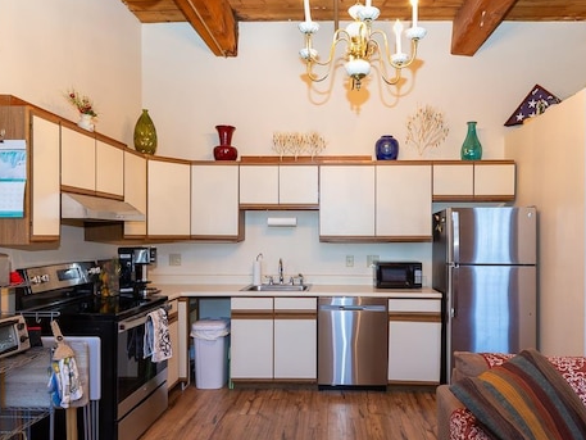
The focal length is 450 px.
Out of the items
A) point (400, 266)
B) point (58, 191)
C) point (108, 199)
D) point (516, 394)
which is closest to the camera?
point (516, 394)

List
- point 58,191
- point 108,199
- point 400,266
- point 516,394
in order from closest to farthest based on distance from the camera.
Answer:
point 516,394 → point 58,191 → point 108,199 → point 400,266

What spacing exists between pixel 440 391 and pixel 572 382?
1.96 ft

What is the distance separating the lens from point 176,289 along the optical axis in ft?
13.9

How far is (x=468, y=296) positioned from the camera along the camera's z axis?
141 inches

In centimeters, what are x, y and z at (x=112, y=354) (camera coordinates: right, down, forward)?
(-110, 83, 280)

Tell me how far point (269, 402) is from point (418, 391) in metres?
1.32

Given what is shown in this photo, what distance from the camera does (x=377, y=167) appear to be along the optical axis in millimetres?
4119

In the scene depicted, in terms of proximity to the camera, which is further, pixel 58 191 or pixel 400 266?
pixel 400 266

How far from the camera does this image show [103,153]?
3.31m

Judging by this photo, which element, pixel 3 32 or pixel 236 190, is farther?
pixel 236 190

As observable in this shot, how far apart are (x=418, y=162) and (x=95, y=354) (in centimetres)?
300

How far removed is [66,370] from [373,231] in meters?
2.65

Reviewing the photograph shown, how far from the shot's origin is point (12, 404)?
2.68 meters

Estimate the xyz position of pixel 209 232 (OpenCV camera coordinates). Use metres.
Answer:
(-0.77, 0.12, 4.26)

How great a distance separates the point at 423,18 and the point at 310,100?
135cm

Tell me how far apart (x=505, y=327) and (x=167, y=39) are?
4.20 meters

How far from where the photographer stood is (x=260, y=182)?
4.23 meters

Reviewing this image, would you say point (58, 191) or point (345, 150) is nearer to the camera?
point (58, 191)

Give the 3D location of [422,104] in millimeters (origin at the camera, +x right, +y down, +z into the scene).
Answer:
(1298, -1148, 4451)

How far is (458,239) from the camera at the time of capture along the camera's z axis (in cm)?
359

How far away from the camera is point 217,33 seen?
403 cm

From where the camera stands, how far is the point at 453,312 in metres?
3.63
